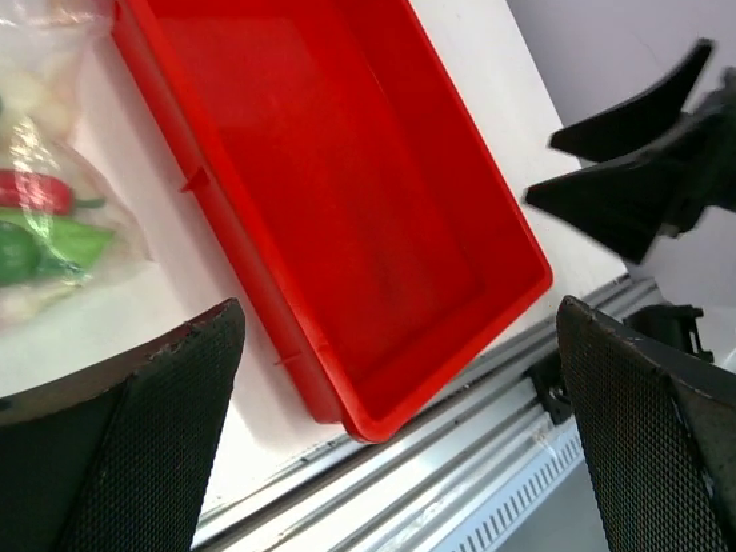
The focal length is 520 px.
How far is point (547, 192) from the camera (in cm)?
31.3
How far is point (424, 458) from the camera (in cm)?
44.7
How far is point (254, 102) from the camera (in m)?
0.458
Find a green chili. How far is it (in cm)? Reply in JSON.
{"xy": [27, 248], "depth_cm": 29.9}
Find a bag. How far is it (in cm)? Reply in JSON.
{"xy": [35, 122], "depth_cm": 34.0}
